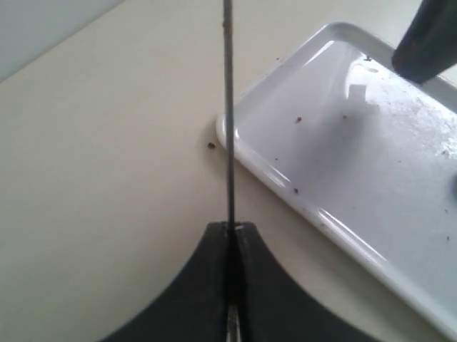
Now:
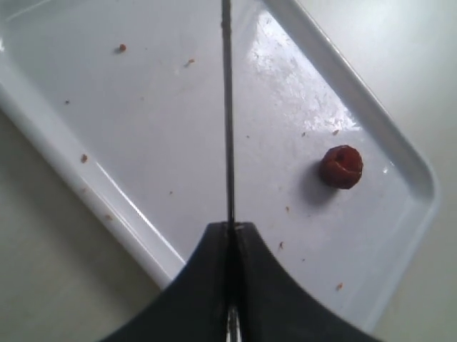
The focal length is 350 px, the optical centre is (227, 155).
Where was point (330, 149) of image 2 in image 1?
out of view
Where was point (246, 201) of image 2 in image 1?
[411, 208]
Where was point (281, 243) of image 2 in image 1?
[448, 237]
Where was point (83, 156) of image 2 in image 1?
[295, 190]
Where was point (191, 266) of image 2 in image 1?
on the gripper
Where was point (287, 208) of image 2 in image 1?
[445, 210]
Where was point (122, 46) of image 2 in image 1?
[299, 118]
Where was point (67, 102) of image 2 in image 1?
[276, 159]
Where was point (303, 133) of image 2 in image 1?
[443, 152]
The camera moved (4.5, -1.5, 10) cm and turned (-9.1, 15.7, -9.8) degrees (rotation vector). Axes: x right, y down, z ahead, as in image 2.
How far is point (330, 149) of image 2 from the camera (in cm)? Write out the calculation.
In image 1: out of view, so can't triangulate
Estimated depth ~ 23.3 cm
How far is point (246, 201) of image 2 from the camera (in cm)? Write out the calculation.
In image 1: (411, 208)
Lens distortion: small
Corrected for the turn = (411, 208) rotated by (9.1, -15.7, 9.8) degrees = (294, 169)
Parallax in x = 294 - 246 = 48 px
Pixels from centre = 294 - 227 = 67 px
Depth = (focal length * move right - pixels from centre * move ahead) / parallax = (350 * 4.5 - 67 * 10) / 48 = (1575 - 670) / 48 = 905 / 48 = 18.9 cm
